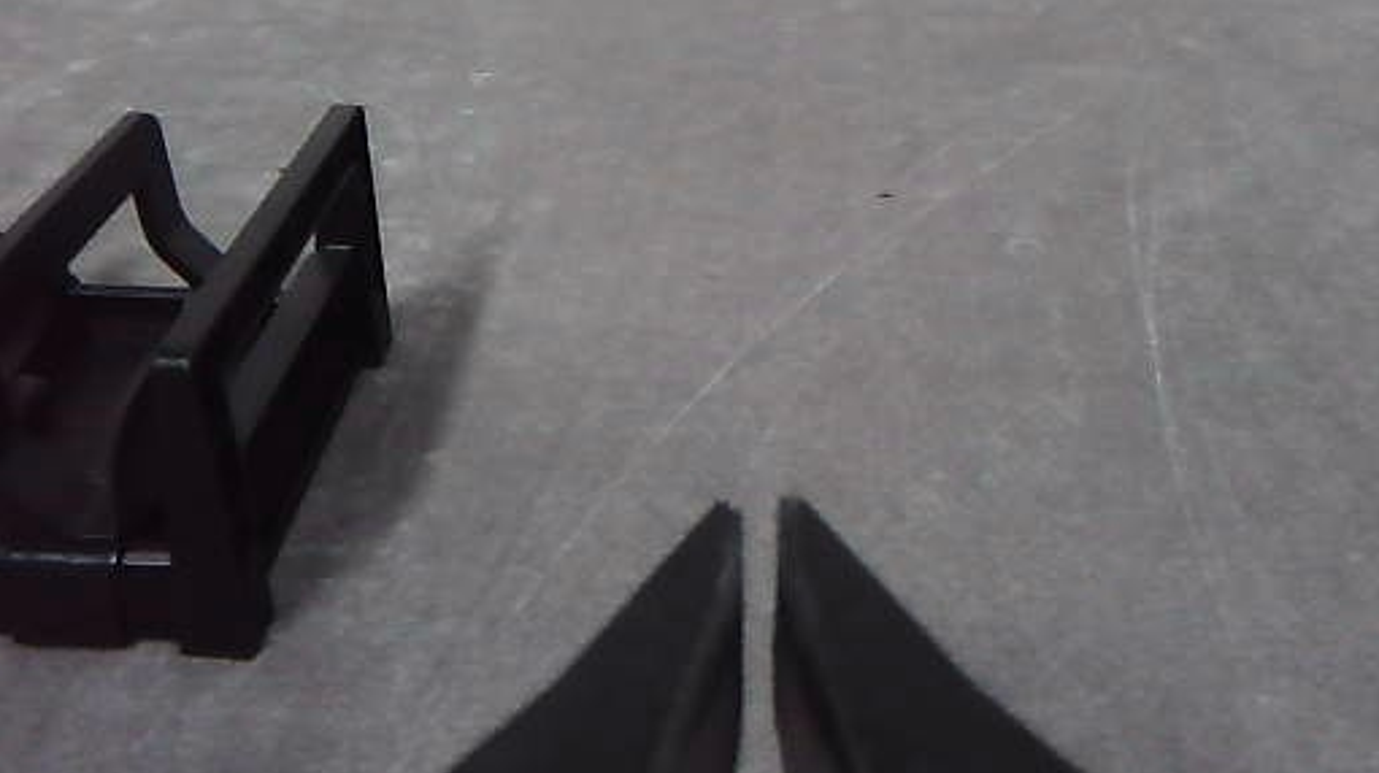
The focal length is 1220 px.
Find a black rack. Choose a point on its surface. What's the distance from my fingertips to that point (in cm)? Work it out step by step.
Where the fingertips would meet: at (764, 542), depth ≈ 12.3 cm
Black rack: at (33, 522), depth ≈ 25.4 cm
Ahead = object depth − fingertip depth = 25.4 − 12.3 = 13.1 cm
Right of the fingertips ≈ -15.0 cm
Down from the fingertips ≈ 2.7 cm
Distance = √(ahead² + right² + down²) = √(13.1² + (-15.0)² + 2.7²) = 20.1 cm
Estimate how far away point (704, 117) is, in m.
0.515
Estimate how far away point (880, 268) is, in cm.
41.7
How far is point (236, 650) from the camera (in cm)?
26.3
